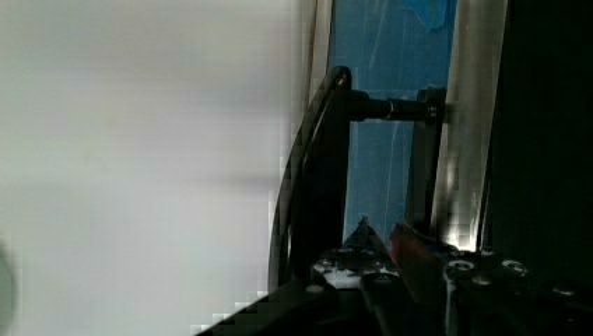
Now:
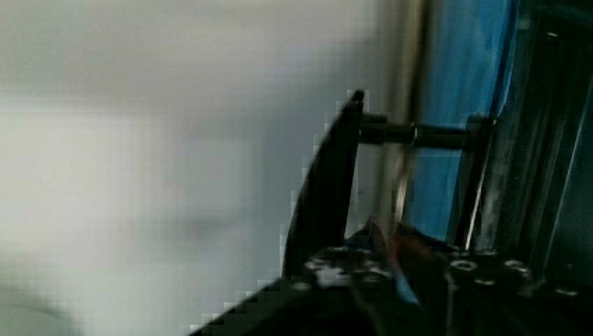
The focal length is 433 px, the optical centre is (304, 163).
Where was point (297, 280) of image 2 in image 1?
on the gripper
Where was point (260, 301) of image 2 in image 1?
on the gripper
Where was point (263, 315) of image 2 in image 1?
on the gripper
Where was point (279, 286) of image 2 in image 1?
on the gripper
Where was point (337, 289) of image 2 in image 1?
on the gripper
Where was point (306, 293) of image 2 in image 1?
on the gripper
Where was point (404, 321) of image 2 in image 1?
on the gripper
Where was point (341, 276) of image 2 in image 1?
on the gripper
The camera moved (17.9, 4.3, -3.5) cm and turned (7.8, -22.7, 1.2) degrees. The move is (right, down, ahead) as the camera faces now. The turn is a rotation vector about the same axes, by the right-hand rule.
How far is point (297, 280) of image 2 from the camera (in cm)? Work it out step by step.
In image 1: it moves with the camera, so can't triangulate
Depth ≈ 11.0 cm
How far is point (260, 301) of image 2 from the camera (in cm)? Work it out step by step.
In image 1: it moves with the camera, so can't triangulate
Depth ≈ 10.0 cm
